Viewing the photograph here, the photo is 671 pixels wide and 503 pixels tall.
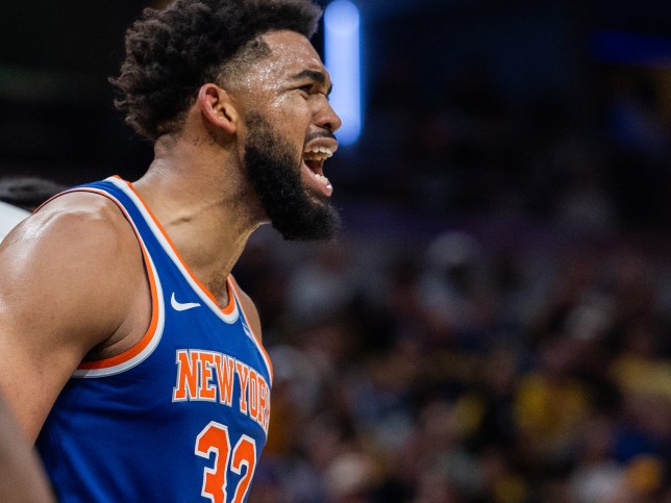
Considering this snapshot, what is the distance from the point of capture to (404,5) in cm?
3048

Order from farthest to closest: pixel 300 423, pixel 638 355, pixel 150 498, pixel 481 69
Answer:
pixel 481 69, pixel 638 355, pixel 300 423, pixel 150 498

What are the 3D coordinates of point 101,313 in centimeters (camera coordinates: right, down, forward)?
(-51, 14, 489)

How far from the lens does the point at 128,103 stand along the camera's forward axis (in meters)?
6.40

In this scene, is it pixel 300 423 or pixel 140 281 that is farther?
pixel 300 423

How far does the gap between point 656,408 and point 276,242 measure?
4.81m

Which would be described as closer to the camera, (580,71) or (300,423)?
(300,423)

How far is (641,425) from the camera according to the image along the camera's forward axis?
1743 centimetres

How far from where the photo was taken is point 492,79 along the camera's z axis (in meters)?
27.2

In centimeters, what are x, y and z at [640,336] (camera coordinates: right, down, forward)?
(263, 74, 1925)

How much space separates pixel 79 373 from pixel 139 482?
308 millimetres

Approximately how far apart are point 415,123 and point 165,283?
19108 mm

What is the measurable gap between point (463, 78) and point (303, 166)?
20004mm

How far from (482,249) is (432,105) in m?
3.77

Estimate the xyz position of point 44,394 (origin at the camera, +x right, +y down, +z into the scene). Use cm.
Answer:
(-61, 30, 465)

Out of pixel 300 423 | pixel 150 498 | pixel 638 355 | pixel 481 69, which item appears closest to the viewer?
pixel 150 498

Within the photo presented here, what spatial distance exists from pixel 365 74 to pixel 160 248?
21125 millimetres

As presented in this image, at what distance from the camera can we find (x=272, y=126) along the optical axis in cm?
603

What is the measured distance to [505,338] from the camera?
1933 cm

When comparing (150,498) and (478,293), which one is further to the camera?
(478,293)

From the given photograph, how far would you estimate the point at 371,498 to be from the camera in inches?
583

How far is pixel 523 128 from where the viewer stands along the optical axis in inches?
1007

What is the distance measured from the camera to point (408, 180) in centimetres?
2293
